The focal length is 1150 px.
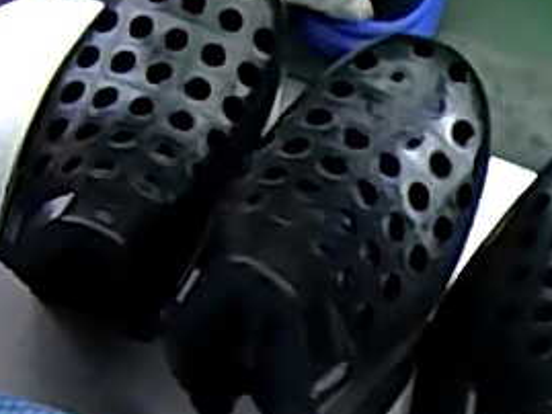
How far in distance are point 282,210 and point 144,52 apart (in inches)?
4.06

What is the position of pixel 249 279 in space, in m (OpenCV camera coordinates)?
(-0.008, 0.023, 0.367)

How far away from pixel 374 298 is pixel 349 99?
75 mm

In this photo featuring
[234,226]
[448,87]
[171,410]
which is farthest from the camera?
[171,410]

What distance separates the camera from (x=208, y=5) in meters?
0.453

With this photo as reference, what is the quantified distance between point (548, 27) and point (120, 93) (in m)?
0.316

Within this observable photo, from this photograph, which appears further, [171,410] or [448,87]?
[171,410]

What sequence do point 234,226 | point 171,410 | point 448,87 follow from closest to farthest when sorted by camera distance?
point 234,226 < point 448,87 < point 171,410

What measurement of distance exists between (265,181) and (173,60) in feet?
0.252

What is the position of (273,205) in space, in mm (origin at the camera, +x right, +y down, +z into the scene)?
(-1, 0, 388)

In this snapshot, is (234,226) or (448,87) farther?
(448,87)

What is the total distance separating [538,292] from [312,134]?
117 mm

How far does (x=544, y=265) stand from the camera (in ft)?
1.509

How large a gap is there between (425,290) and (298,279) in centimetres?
7.5

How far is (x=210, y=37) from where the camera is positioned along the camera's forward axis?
45.2cm

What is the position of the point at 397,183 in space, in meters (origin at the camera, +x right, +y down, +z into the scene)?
(0.044, -0.009, 0.416)

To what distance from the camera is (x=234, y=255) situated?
36.6 cm

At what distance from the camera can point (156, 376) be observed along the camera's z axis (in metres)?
0.569

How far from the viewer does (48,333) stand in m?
0.578

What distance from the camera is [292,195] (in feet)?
1.290

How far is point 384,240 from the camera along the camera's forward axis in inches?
16.13

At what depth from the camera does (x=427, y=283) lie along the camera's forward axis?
42.1cm
